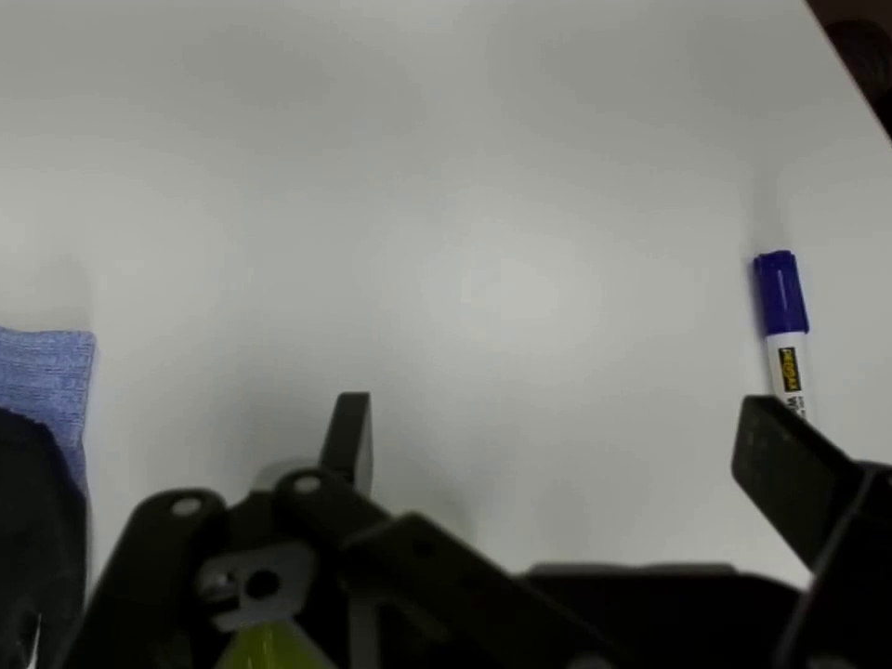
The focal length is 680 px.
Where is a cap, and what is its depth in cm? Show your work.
Location: (775, 268)
Edges: (773, 252), (787, 332)
Apparent size = √((787 - 773)² + (332 - 252)²) = 81 px
True size ≈ 3.7 cm
Distance = focal length × true size / apparent size = 680 × 3.7 / 81 = 31.1 cm
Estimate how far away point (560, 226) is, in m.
0.325
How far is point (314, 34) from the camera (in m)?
0.343
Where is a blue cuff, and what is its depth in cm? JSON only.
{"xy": [19, 373], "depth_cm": 31.1}
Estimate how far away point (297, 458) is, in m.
0.313
